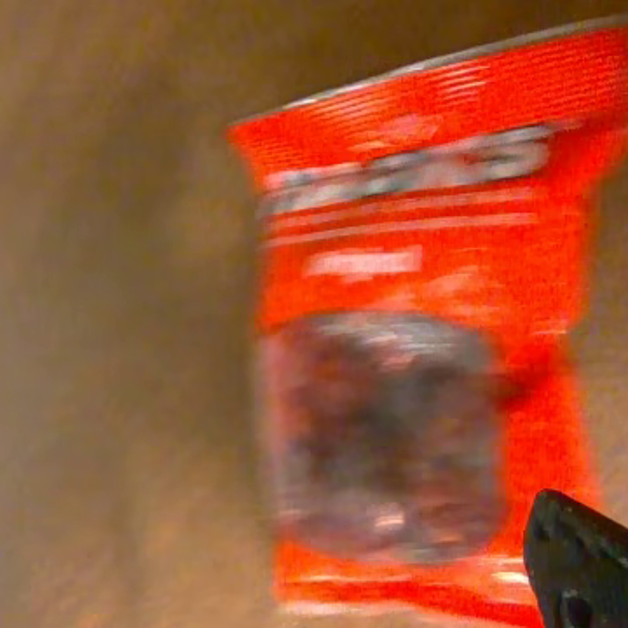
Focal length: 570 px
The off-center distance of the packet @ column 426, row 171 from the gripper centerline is 6 centimetres right.
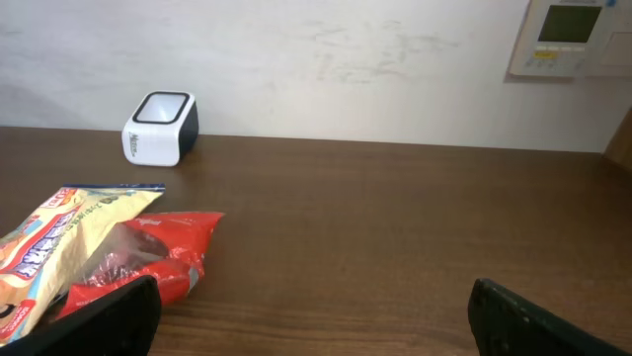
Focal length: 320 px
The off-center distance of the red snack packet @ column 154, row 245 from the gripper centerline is 15 centimetres left.
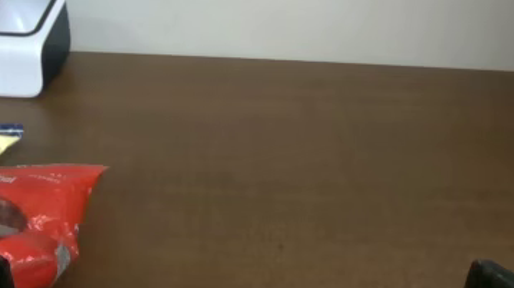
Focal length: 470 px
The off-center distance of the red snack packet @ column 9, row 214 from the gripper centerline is 15 centimetres left.
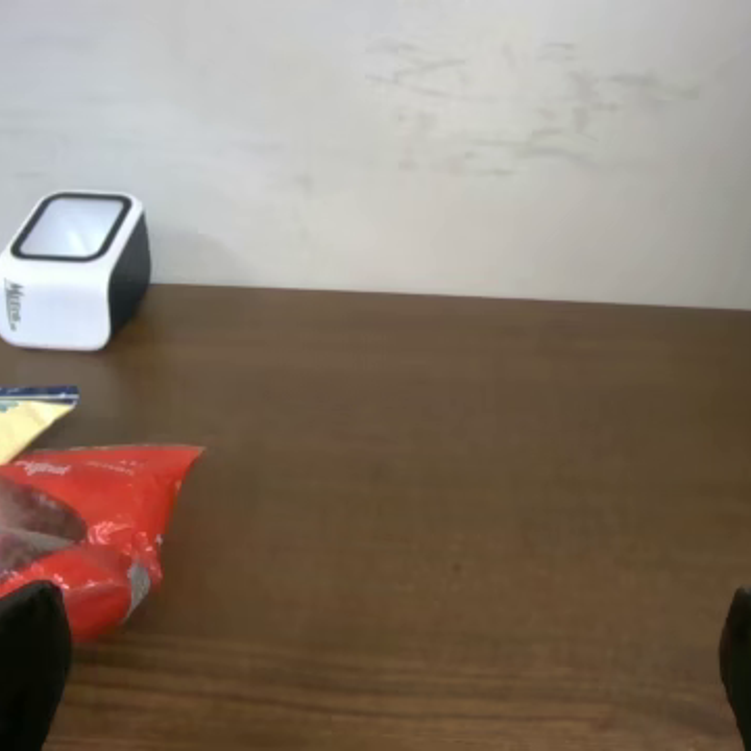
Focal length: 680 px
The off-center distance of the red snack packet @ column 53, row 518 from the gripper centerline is 15 centimetres left.
